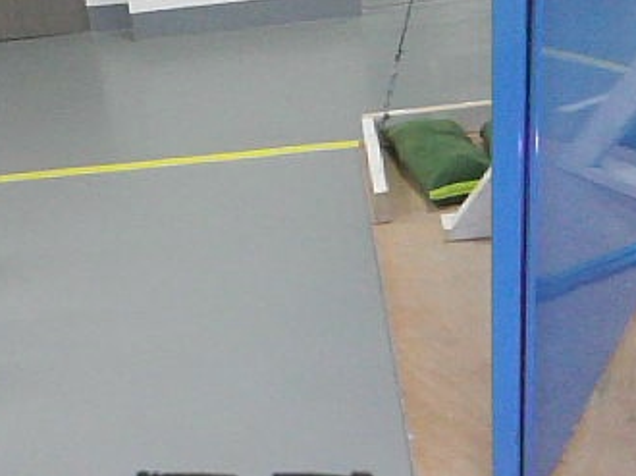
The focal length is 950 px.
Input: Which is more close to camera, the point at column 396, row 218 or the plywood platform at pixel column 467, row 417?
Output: The plywood platform at pixel column 467, row 417
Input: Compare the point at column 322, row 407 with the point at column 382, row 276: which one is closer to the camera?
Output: The point at column 322, row 407
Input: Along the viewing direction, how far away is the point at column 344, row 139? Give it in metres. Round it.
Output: 2.8 metres
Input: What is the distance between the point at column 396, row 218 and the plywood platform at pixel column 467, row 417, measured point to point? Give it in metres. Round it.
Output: 0.8 metres
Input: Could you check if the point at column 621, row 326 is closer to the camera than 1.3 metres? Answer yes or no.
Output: No
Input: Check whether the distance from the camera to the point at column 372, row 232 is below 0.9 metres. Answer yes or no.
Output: No
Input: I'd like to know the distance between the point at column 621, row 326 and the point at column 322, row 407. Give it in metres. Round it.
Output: 0.6 metres
